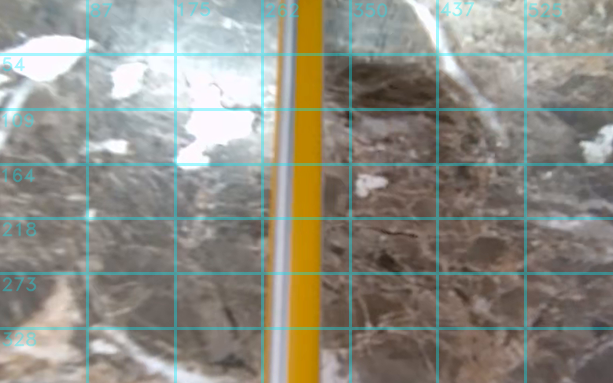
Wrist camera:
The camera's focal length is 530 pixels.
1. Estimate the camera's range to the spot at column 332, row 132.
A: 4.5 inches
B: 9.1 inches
A
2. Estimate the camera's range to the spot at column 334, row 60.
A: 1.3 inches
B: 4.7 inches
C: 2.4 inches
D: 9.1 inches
B
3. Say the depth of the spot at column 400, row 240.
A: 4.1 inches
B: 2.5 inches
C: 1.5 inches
A
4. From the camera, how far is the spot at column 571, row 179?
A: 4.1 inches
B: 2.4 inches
A
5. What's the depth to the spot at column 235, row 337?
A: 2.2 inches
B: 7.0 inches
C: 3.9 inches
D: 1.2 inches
C
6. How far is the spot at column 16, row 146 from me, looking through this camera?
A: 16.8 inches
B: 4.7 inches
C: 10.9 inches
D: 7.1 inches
B
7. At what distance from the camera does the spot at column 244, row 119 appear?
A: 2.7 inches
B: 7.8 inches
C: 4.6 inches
C
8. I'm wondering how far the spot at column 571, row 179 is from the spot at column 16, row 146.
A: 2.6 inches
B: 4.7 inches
B
